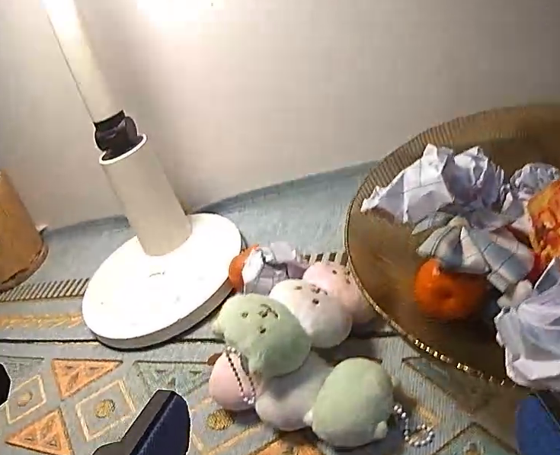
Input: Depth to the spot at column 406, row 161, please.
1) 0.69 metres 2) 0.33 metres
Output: 2) 0.33 metres
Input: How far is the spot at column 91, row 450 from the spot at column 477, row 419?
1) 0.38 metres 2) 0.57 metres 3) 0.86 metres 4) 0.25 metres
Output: 4) 0.25 metres
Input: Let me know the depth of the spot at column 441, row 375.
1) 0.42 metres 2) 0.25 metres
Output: 2) 0.25 metres
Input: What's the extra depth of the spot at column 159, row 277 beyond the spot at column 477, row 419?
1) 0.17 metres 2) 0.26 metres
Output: 1) 0.17 metres
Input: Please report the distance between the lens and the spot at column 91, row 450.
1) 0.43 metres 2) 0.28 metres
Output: 2) 0.28 metres
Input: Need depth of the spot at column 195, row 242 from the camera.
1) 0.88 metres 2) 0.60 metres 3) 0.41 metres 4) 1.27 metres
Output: 3) 0.41 metres
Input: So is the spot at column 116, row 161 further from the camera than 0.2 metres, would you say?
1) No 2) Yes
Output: 2) Yes
